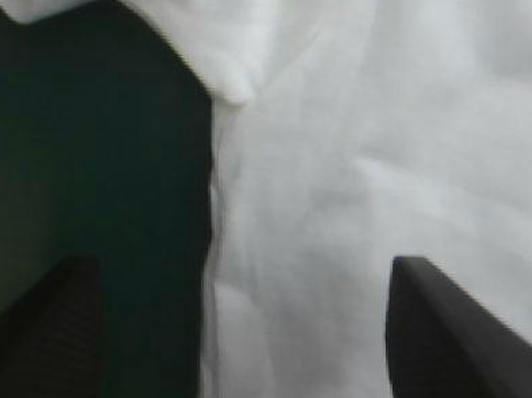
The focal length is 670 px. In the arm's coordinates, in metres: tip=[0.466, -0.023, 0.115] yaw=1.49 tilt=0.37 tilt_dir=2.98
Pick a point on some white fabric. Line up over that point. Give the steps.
White fabric: at (430, 22)
Going straight down, the gripper lands at: (247, 275)
Gap right in the picture ≈ 0.041 m
Gap up in the picture ≈ 0.053 m
Picture right, in the arm's axes = (cos(yaw), sin(yaw)) = (cos(1.49), sin(1.49)) = (0.081, 0.997)
Picture up, in the arm's axes = (-sin(yaw), cos(yaw)) = (-0.997, 0.081)
Move = gap right * picture right + gap up * picture up = 0.041 * (0.081, 0.997) + 0.053 * (-0.997, 0.081) = (-0.050, 0.045) m
Goal = tip + move = (0.466, -0.023) + (-0.050, 0.045) = (0.416, 0.022) m
Distance to move = sqrt((-0.050)^2 + 0.045^2) = 0.067 m
Already lined up (within 0.02 m)? 0.067 >= 0.02, so no
